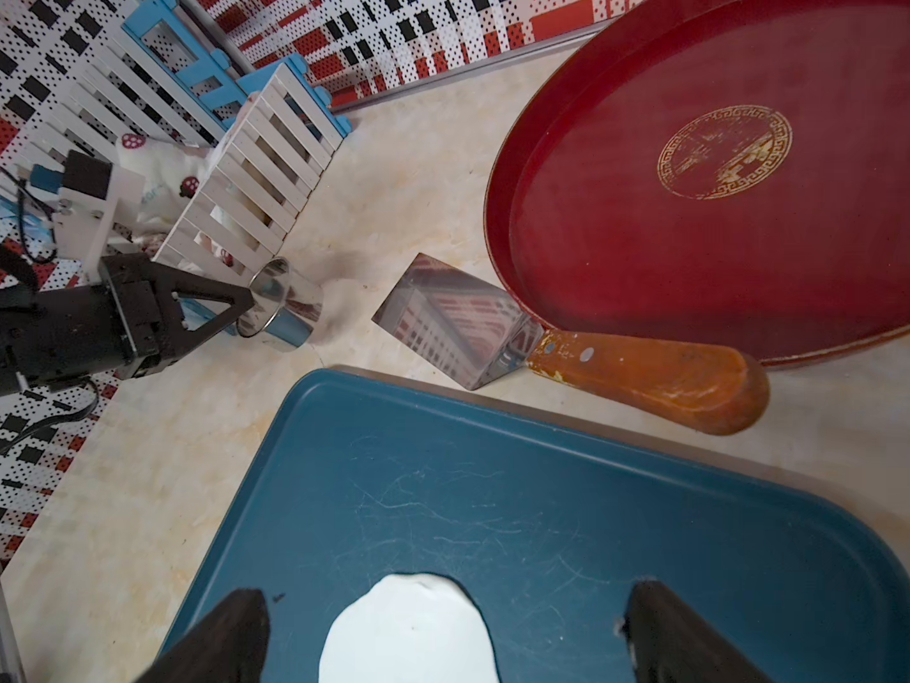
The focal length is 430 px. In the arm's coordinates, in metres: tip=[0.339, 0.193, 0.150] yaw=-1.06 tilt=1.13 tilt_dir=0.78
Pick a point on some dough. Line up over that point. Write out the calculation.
Dough: at (414, 669)
Going straight down, the gripper lands at: (586, 655)
Gap right in the image ≈ -0.088 m
Gap up in the image ≈ -0.006 m
Image right, in the arm's axes = (cos(yaw), sin(yaw)) = (cos(-1.06), sin(-1.06)) = (0.489, -0.872)
Image up, in the arm's axes = (-sin(yaw), cos(yaw)) = (0.872, 0.489)
Move = gap right × image right + gap up × image up = -0.088 × (0.489, -0.872) + (-0.006) × (0.872, 0.489) = (-0.048, 0.074) m
Goal = tip + move = (0.339, 0.193) + (-0.048, 0.074) = (0.291, 0.267) m
Distance to move = √((-0.048)² + 0.074²) = 0.088 m
Lined up already (within 0.02 m)? 0.088 ≥ 0.02, so no
